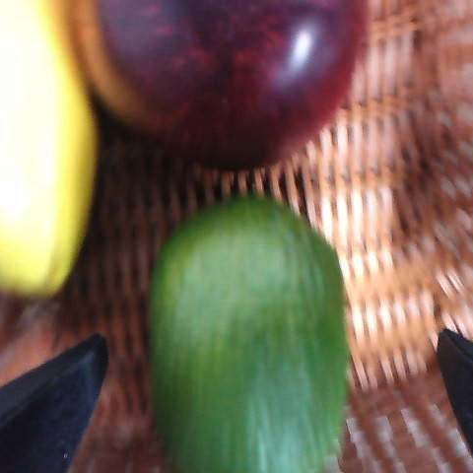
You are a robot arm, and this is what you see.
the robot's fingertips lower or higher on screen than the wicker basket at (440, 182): lower
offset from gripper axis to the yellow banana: left: 5.8 centimeters / up: 6.0 centimeters
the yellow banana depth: 10.2 centimeters
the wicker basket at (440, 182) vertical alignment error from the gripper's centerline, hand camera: up: 3.7 centimeters
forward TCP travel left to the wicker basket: 3.7 centimeters
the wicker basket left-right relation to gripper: right
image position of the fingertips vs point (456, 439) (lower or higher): higher
